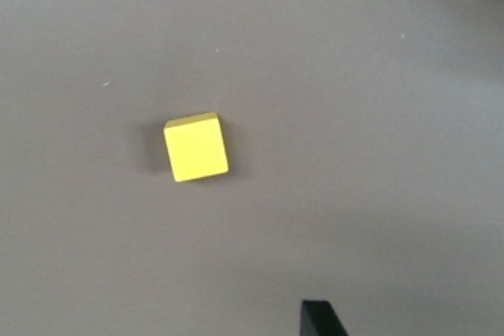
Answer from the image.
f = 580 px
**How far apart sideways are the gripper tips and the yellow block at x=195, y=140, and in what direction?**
Right 3.2 centimeters.

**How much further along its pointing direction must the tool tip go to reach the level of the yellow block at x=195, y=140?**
34.7 centimeters.

